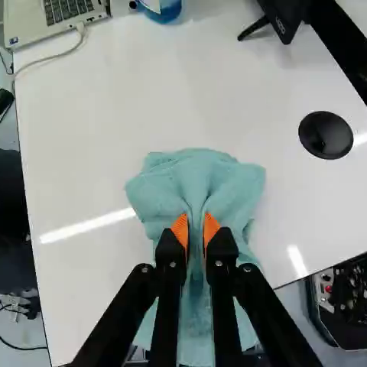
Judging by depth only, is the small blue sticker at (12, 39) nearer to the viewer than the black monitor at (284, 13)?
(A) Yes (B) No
(B)
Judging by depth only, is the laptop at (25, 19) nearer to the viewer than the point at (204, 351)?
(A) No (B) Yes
(A)
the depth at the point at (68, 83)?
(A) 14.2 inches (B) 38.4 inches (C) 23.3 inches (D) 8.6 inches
(A)
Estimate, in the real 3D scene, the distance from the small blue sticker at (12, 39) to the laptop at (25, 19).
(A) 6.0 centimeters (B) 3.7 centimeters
(A)
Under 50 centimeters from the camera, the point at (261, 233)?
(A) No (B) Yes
(B)
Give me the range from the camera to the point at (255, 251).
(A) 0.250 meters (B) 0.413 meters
(A)
